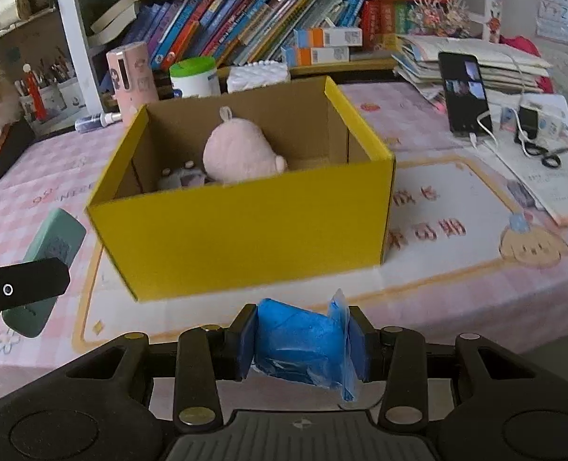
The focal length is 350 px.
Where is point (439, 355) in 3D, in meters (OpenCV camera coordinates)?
(0.040, 0.033, 0.082)

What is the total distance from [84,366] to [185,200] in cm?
18.8

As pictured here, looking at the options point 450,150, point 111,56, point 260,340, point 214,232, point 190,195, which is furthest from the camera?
point 111,56

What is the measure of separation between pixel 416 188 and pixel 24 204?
0.615 meters

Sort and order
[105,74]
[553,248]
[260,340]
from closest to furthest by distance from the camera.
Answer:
[260,340]
[553,248]
[105,74]

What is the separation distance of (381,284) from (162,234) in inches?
7.72

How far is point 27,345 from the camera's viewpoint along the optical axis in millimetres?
280

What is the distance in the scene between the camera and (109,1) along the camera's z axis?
2.056 ft

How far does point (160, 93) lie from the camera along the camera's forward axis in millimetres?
716

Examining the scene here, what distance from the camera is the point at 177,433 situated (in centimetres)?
5.3

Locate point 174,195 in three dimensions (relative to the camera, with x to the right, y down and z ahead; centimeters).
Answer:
(-7.8, -2.5, 24.4)

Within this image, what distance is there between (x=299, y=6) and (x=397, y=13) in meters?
0.263

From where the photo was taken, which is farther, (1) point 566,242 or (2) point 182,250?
(1) point 566,242

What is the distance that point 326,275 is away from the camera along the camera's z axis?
1.066 ft

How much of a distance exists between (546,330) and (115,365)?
18.94 inches

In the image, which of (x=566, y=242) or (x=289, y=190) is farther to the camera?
(x=566, y=242)

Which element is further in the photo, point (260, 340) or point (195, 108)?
point (195, 108)

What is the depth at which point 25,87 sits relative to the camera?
0.741 metres

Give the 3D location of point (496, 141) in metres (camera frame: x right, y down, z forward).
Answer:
(0.337, -0.142, 0.476)

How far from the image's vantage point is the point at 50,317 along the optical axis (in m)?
0.308

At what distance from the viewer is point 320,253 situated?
304 millimetres

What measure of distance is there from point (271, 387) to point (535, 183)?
419 mm

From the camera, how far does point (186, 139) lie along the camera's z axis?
429 millimetres
